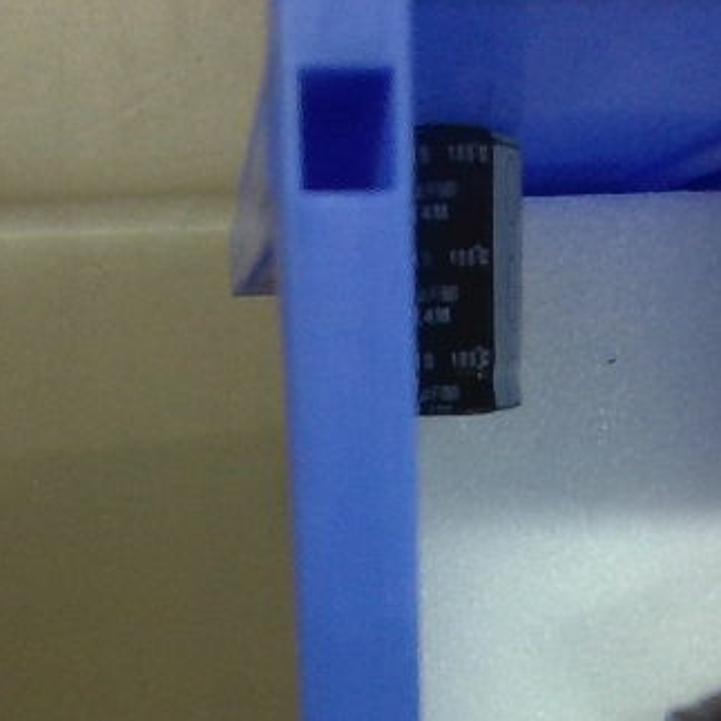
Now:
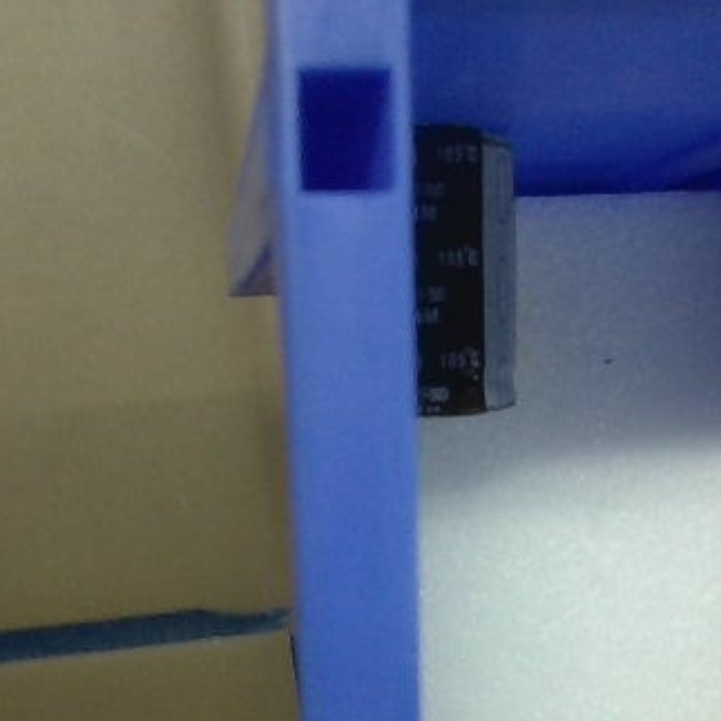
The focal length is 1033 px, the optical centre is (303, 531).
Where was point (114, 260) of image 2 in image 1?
out of view
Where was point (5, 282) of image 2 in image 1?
out of view
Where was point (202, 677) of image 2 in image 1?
out of view
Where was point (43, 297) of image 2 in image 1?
out of view
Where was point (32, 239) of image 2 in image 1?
out of view
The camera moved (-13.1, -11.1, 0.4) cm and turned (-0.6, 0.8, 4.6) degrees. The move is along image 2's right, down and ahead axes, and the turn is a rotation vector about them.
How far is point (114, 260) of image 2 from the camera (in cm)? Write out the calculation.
Same point in image 1: out of view, so can't triangulate
Estimated depth ≈ 29.7 cm
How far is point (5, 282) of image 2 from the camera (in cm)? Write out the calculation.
Same point in image 1: out of view, so can't triangulate
Estimated depth ≈ 29.7 cm
